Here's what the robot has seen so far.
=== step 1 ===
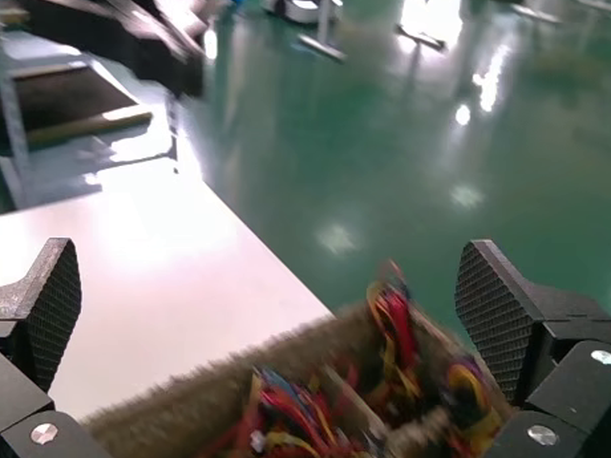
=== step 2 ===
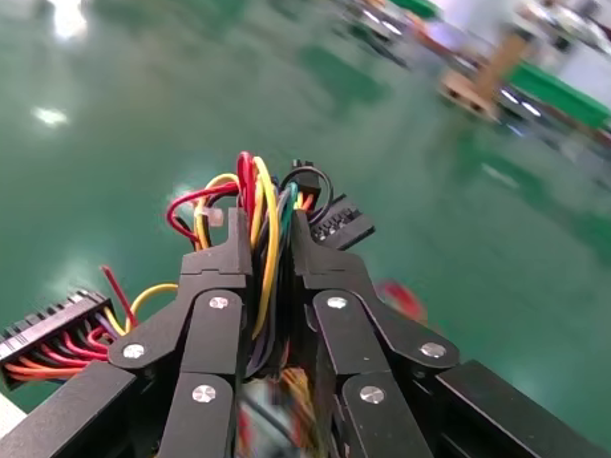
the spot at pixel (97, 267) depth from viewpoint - 1.9 meters.
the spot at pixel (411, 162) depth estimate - 4.1 meters.
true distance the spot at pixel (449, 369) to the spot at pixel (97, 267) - 1.9 meters.
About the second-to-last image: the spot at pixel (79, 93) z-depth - 2.0 meters.
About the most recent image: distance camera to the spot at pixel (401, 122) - 4.6 meters.
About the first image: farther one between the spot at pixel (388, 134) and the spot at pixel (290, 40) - The spot at pixel (290, 40).
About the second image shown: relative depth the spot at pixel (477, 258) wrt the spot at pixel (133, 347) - 3.3 meters.
